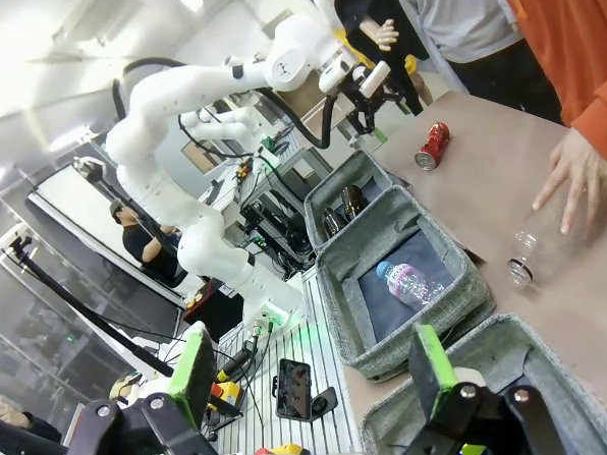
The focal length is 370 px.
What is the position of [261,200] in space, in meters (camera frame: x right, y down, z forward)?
(-0.298, -0.195, 2.606)

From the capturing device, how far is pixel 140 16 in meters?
3.158

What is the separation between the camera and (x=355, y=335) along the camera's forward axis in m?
0.588

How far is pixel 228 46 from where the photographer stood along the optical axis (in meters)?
5.058

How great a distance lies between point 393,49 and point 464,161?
57.2 cm

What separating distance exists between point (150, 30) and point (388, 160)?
3.851 meters

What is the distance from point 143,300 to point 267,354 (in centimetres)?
358.0

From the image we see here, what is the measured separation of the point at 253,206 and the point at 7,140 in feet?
8.850

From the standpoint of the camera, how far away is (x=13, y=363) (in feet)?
7.847

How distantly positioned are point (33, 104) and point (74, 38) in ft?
2.540

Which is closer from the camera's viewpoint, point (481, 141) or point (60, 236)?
point (481, 141)

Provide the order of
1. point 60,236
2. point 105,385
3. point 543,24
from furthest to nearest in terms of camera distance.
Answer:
point 60,236 > point 105,385 > point 543,24

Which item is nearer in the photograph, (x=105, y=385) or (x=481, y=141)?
(x=481, y=141)

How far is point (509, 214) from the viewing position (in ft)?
1.807

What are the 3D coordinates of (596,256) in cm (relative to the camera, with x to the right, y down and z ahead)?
(38.5, 3.3, 37.9)

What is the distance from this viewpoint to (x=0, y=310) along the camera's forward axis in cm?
253.3

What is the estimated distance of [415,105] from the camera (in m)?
1.269

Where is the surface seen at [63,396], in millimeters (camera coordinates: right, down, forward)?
(-2206, 1529, 2642)

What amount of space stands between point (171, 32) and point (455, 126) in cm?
439.1

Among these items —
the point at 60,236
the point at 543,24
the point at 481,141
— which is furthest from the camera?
the point at 60,236

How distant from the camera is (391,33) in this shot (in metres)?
0.900

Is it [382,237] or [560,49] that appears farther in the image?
[382,237]

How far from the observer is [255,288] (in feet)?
3.442
